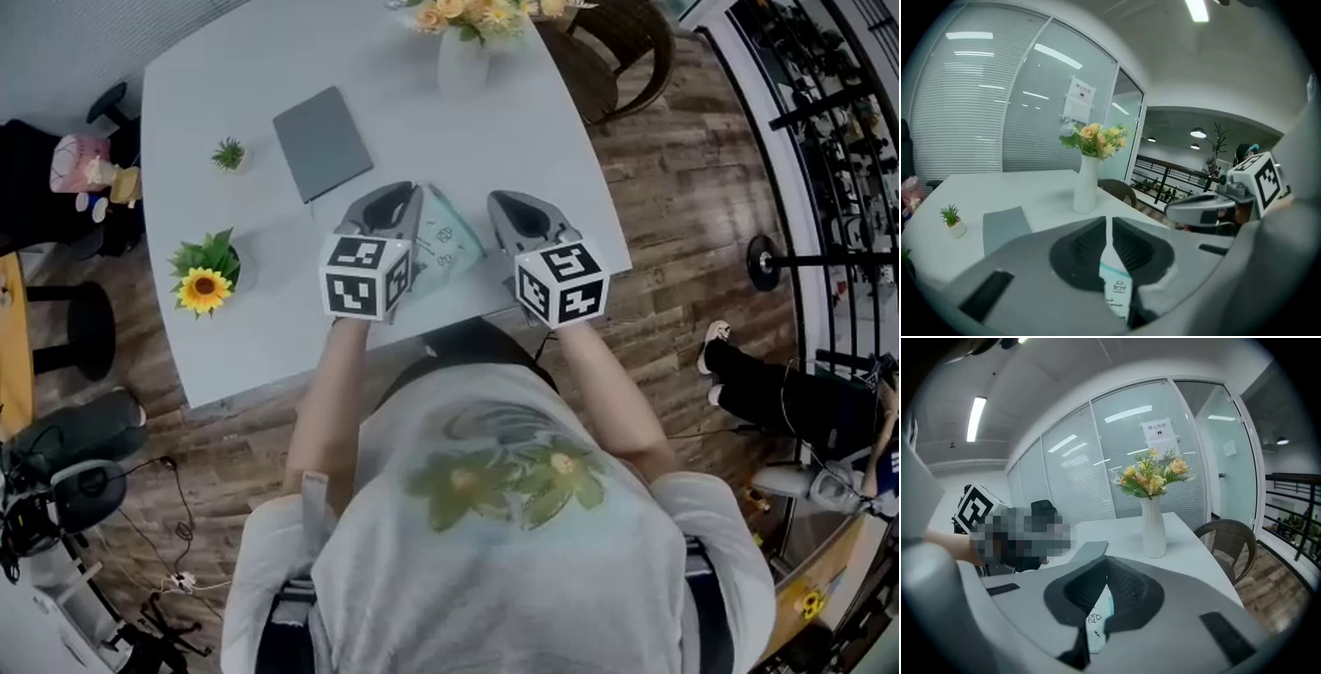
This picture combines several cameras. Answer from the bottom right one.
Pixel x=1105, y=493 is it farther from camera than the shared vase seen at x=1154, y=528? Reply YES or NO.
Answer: YES
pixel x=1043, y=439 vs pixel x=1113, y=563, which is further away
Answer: pixel x=1043, y=439
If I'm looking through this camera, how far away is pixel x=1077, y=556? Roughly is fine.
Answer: 43 centimetres
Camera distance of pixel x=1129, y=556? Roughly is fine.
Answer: 38 centimetres
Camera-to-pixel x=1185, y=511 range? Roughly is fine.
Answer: 90 centimetres
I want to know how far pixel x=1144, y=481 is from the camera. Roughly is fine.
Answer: 28 centimetres
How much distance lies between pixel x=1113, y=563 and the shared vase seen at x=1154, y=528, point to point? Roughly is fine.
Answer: 27 centimetres
